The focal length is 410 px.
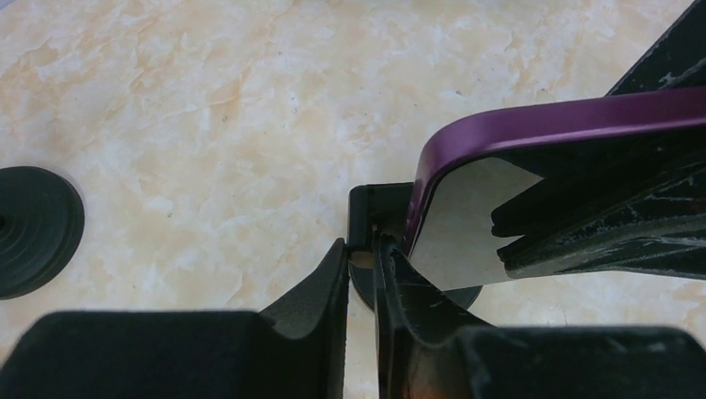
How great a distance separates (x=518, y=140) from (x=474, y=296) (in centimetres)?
28.0

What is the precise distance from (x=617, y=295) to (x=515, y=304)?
86 millimetres

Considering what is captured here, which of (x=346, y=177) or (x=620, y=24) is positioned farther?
(x=620, y=24)

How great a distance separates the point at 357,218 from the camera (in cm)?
13.1

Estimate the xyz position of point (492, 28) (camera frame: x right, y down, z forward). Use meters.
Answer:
(0.144, -0.176, 0.409)

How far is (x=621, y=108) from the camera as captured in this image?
0.065 meters

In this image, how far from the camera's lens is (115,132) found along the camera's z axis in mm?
380

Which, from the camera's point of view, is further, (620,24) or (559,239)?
(620,24)

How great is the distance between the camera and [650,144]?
2.71 inches

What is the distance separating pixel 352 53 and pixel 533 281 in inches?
10.67

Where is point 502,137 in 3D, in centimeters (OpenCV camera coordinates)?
(2.4, -1.0, 6.4)

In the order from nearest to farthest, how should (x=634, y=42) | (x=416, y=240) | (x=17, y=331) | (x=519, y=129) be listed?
(x=519, y=129)
(x=416, y=240)
(x=17, y=331)
(x=634, y=42)

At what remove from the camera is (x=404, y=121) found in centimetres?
37.8

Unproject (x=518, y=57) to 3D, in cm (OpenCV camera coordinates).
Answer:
(16.6, -14.2, 39.8)

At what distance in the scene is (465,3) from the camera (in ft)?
1.377

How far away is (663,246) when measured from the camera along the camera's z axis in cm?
9.8

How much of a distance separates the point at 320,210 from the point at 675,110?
30.1 cm

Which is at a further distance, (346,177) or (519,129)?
(346,177)

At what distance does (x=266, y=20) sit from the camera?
417 millimetres

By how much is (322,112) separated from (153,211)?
0.173 metres

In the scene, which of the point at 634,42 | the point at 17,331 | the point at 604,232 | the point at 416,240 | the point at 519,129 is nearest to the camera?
the point at 519,129

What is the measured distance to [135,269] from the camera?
13.42 inches

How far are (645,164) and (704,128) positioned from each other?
13 mm
